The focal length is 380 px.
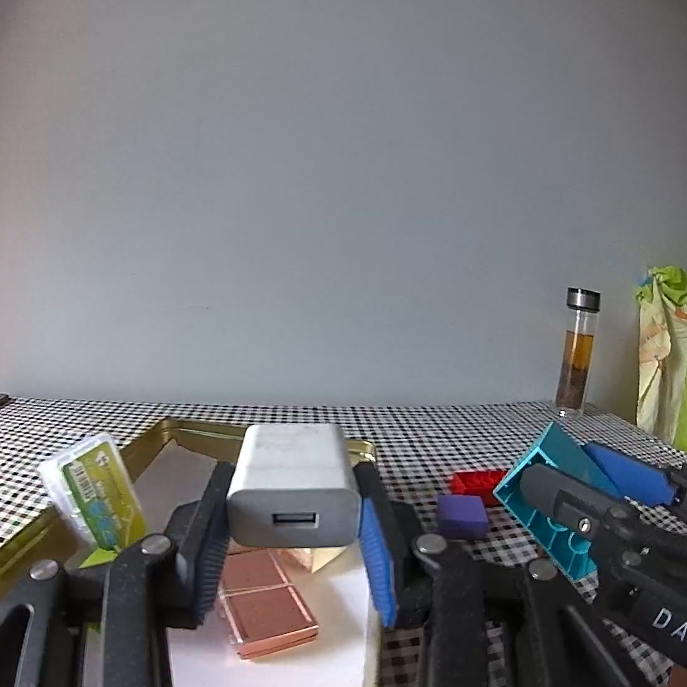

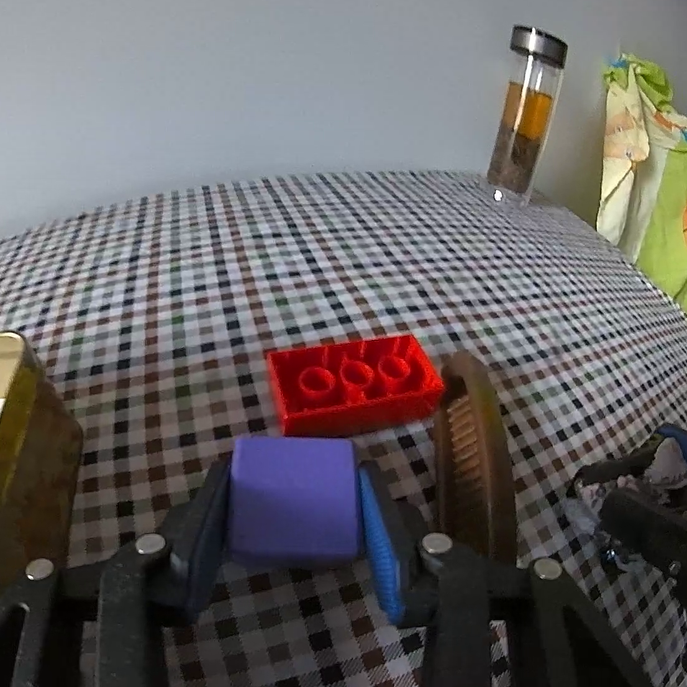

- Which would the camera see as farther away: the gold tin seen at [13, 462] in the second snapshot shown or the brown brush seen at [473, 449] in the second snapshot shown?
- The brown brush, by depth.
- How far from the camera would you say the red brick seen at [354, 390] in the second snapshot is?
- I'd say 13.7 centimetres.
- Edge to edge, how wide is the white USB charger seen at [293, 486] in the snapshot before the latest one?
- Maybe 3.5 centimetres.
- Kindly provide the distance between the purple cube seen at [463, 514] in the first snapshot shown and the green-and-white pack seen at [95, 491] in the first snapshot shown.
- About 26.0 centimetres apart.
